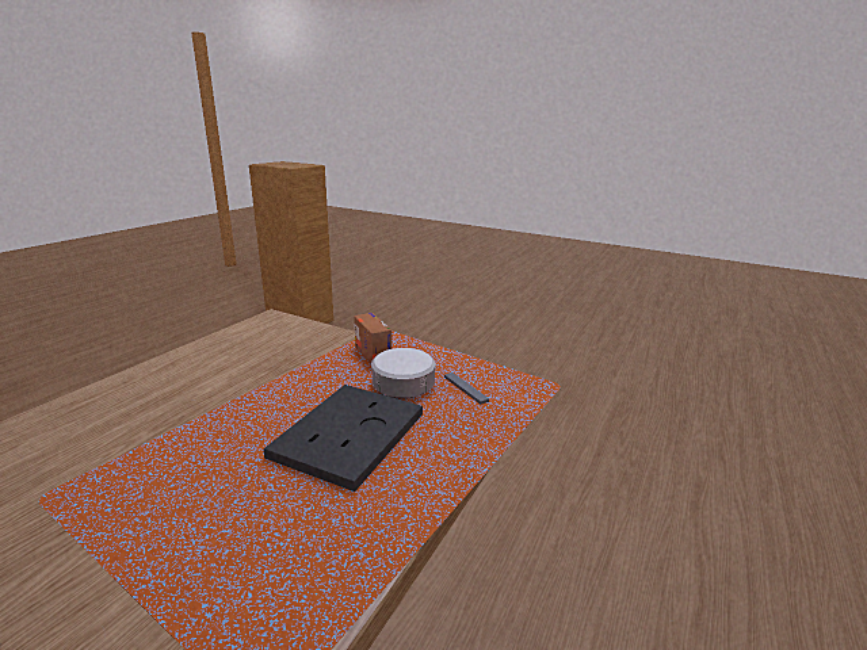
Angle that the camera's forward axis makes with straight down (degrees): 67
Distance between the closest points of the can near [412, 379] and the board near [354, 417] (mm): 13
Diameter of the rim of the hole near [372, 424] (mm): 30
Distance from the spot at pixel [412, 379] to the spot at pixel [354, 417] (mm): 91
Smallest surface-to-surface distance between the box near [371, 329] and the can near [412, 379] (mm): 19
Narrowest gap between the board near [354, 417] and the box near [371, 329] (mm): 77
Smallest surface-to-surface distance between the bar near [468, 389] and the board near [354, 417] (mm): 75
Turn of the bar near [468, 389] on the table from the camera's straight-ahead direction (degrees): 34
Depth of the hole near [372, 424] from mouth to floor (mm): 3
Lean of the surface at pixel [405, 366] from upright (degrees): 90
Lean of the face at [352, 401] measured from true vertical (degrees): 90
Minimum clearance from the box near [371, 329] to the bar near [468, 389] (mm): 86
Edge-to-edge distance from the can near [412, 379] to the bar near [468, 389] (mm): 16
